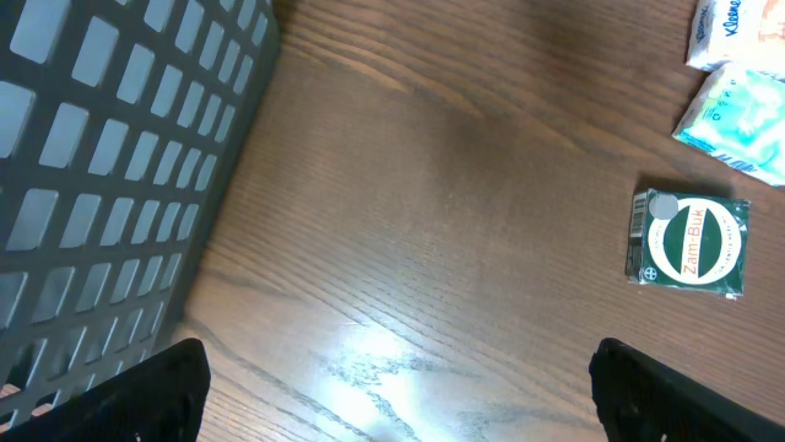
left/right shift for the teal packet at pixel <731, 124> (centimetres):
21.7 to the right
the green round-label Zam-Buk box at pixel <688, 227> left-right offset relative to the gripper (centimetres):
19.1 to the right
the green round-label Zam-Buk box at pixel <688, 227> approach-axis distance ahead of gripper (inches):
6.2
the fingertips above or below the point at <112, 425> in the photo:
above
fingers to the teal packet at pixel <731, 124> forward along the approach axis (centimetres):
18.5
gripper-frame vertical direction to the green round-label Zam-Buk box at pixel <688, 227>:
down
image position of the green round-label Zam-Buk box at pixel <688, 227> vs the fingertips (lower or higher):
higher
